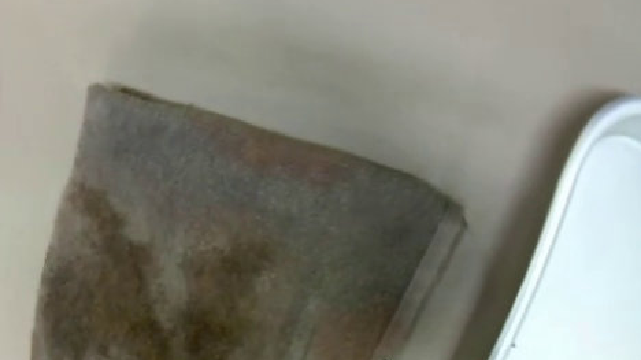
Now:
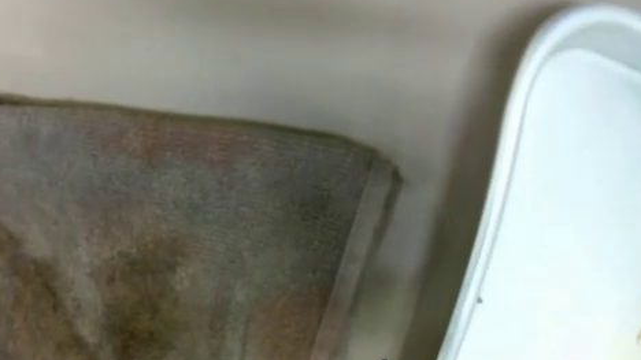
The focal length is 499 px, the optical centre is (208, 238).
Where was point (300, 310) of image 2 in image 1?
[364, 325]
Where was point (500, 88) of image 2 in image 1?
[560, 160]
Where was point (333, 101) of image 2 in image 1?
[423, 150]
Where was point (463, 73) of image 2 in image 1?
[532, 143]
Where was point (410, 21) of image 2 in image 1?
[496, 93]
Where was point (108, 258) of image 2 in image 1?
[202, 251]
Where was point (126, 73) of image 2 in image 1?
[252, 93]
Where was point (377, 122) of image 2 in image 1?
[456, 173]
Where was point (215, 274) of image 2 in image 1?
[297, 281]
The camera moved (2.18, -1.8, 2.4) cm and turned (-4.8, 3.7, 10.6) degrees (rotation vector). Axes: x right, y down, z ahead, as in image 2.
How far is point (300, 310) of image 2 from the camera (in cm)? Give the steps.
In image 1: (364, 325)
Lens distortion: too large to triangulate
Depth by eye ~ 17.7 cm
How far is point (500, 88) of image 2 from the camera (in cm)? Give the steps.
In image 1: (560, 160)
Lens distortion: too large to triangulate
Depth by eye ~ 14.0 cm
